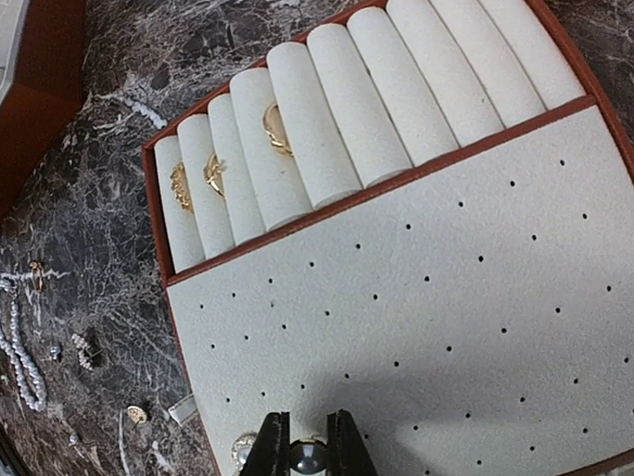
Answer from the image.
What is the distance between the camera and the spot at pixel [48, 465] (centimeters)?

The camera is 23cm from the spot at pixel [48, 465].

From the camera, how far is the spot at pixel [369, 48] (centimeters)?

Depth: 10cm.

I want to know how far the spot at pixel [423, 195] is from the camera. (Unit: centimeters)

It's roughly 9cm from the lens.

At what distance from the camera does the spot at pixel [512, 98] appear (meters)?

It's 0.08m away.

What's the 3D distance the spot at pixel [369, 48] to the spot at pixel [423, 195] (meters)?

My estimate is 0.05m.

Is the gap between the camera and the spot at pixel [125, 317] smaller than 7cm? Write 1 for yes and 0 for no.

0

